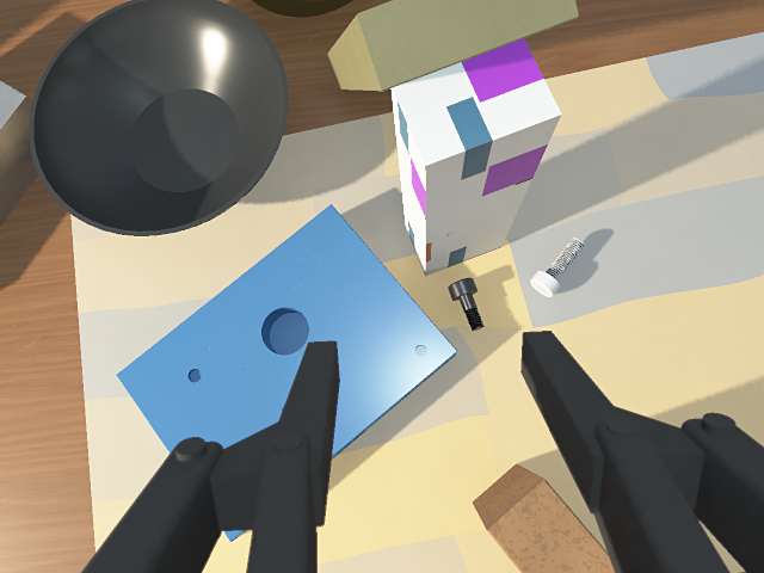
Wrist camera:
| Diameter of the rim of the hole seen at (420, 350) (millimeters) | 6 |
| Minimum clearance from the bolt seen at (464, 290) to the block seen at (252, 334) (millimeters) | 15 |
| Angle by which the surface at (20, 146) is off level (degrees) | 90 |
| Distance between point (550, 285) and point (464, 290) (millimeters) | 46 |
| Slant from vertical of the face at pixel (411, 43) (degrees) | 56 |
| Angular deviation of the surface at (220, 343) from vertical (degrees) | 90 |
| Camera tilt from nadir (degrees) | 13 |
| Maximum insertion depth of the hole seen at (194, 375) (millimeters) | 3 |
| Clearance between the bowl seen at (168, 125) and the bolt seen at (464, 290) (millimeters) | 118 |
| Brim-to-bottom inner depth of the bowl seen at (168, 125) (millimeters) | 37 |
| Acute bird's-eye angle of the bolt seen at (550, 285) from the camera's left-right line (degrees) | 50 |
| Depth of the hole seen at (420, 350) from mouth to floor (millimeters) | 4 |
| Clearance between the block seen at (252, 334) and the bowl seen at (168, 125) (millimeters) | 32 |
